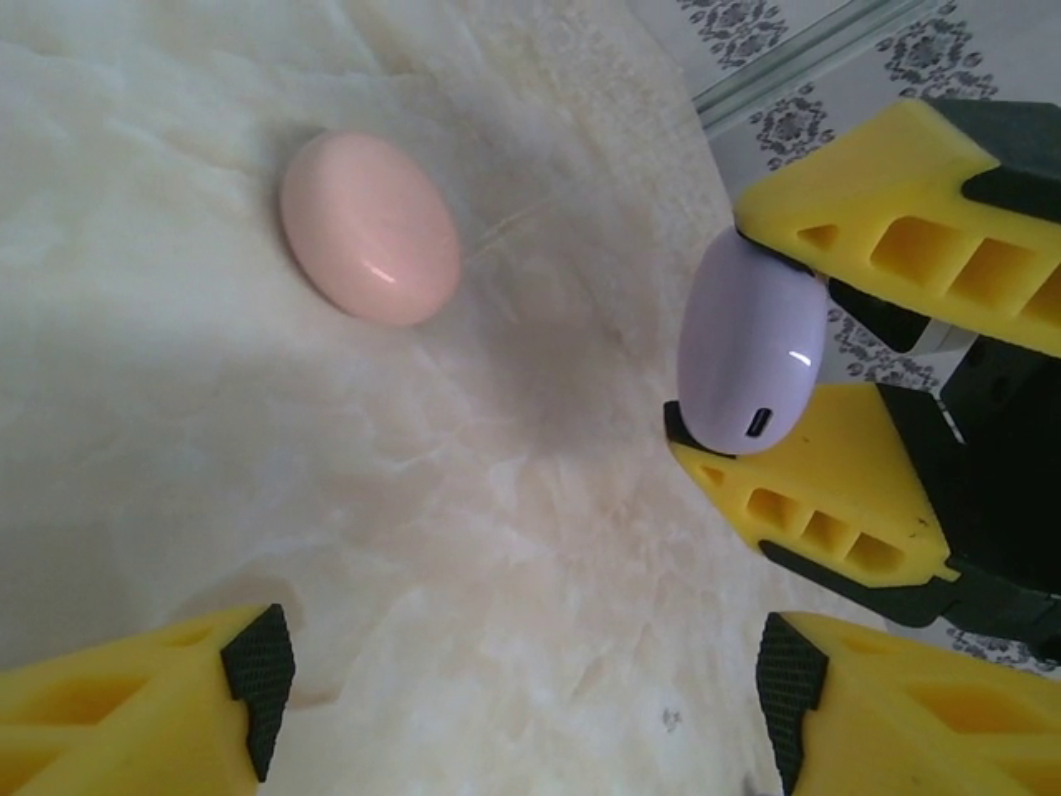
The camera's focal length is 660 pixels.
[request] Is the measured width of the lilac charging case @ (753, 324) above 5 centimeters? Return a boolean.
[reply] False
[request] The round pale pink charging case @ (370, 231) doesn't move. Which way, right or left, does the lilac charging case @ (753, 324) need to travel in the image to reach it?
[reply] Left
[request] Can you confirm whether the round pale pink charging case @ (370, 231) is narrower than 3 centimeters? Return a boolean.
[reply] False
